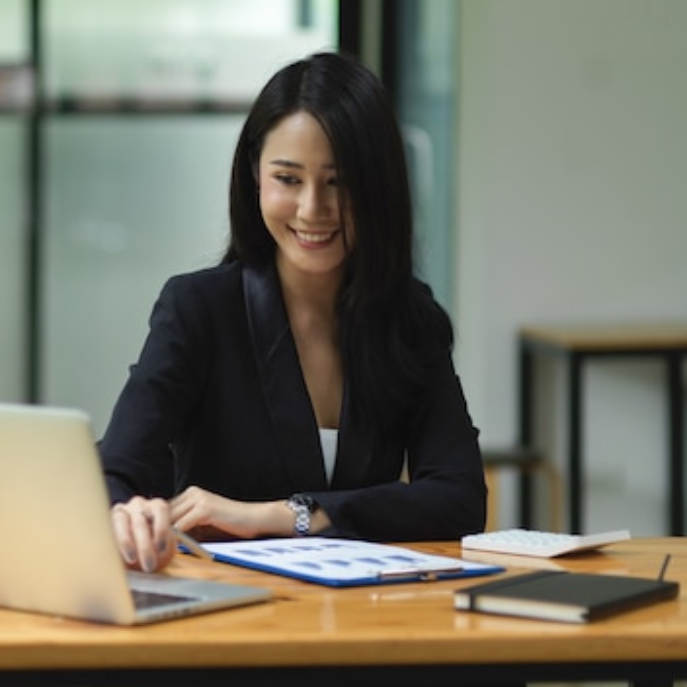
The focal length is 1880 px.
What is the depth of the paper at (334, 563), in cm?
219.3
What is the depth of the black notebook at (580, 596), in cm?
193.7
